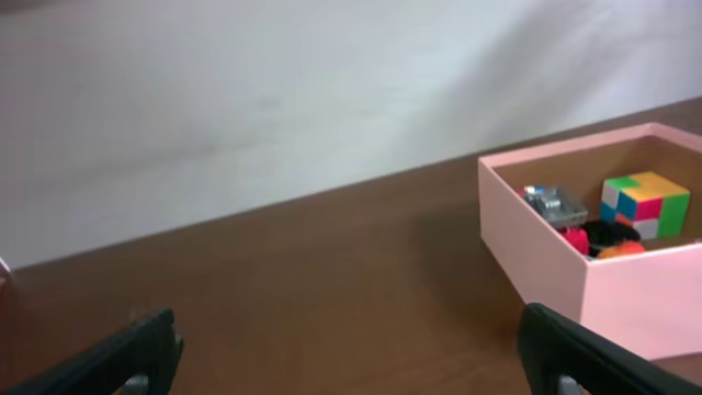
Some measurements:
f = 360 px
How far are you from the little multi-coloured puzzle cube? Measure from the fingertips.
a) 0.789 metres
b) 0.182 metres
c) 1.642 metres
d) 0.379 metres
d)
